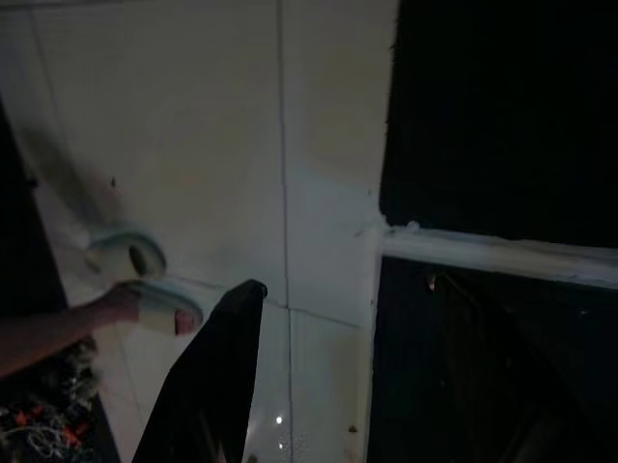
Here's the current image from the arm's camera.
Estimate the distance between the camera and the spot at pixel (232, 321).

It's roughly 8.4 cm from the lens.

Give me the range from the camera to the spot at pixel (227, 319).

The camera is 8.4 cm from the spot at pixel (227, 319).

